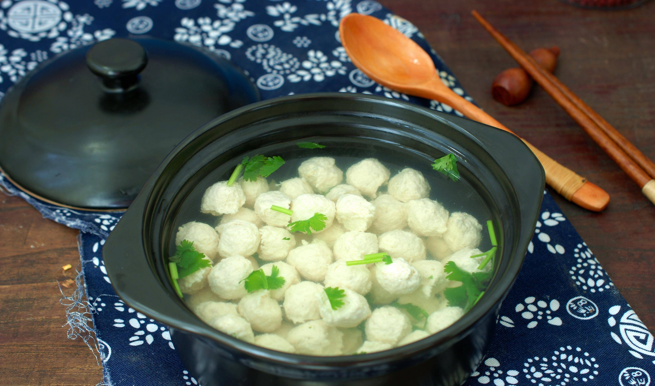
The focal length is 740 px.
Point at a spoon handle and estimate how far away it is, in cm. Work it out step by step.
Pixel: (550, 166)
Edges: (440, 91), (605, 206)
Apparent size = √((605 − 440)² + (206 − 91)²) = 201 px
True size ≈ 14.0 cm
Distance from the camera = focal length × true size / apparent size = 740 × 14.0 / 201 = 51.5 cm
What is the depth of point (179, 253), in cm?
39.4
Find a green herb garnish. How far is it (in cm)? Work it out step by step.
Pixel: (255, 168)
Edges: (227, 180), (283, 159)
Apparent size = √((283 − 227)² + (180 − 159)²) = 60 px
True size ≈ 3.6 cm
Distance from the camera = focal length × true size / apparent size = 740 × 3.6 / 60 = 44.4 cm
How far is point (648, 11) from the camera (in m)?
0.691
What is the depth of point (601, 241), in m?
0.499
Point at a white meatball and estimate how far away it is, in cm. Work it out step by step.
Pixel: (316, 339)
Edges: (287, 335), (342, 342)
Apparent size = √((342 − 287)² + (342 − 335)²) = 55 px
True size ≈ 2.8 cm
Distance from the camera = focal length × true size / apparent size = 740 × 2.8 / 55 = 37.7 cm
